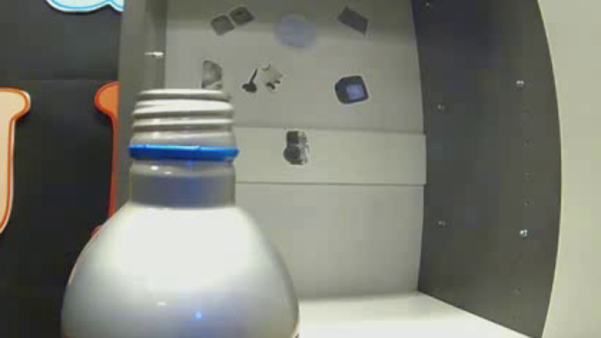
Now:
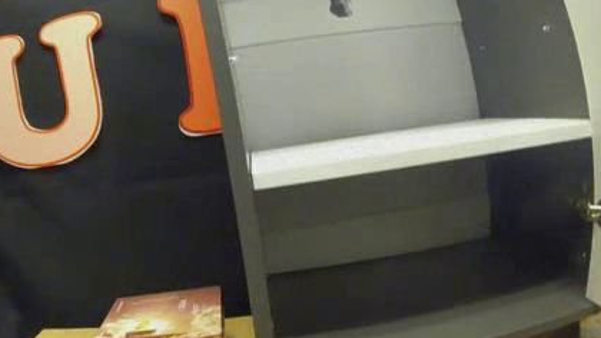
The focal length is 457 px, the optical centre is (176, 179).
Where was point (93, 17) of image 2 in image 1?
[23, 98]
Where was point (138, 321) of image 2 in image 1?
out of view
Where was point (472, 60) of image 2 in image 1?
[425, 234]
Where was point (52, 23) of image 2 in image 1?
out of view
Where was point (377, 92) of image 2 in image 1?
[310, 249]
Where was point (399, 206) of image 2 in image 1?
out of view
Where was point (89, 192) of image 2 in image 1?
out of view
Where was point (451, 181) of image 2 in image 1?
out of view
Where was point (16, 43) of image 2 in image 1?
out of view
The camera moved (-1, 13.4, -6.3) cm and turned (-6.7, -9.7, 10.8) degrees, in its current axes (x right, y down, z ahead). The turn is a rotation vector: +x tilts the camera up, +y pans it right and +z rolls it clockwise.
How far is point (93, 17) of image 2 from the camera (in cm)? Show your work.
Same point in image 1: (23, 98)
Lens distortion: too large to triangulate
Depth by eye ≈ 76.1 cm
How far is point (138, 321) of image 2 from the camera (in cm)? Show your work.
Same point in image 1: out of view, so can't triangulate
Depth by eye ≈ 60.5 cm
